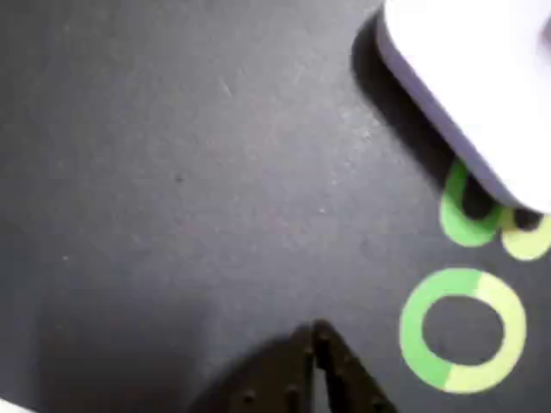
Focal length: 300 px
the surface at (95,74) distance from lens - 8.1 cm
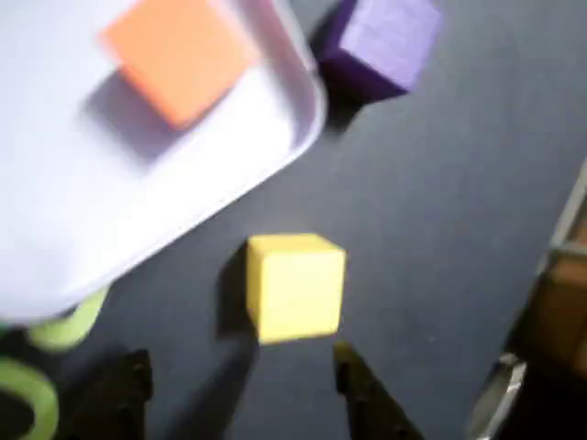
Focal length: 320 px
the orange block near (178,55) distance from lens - 6.5 cm
